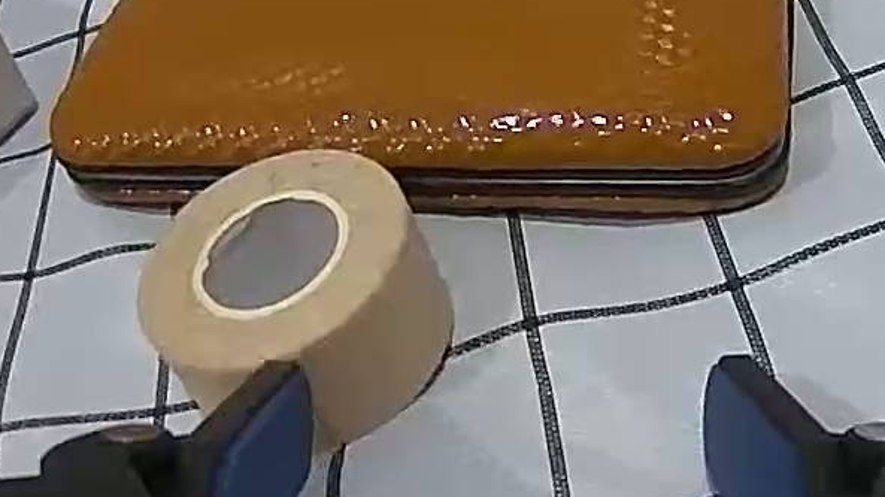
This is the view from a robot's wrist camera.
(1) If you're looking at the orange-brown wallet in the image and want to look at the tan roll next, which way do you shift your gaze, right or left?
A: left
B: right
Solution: A: left
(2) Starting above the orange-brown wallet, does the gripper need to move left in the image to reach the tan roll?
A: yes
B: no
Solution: A: yes
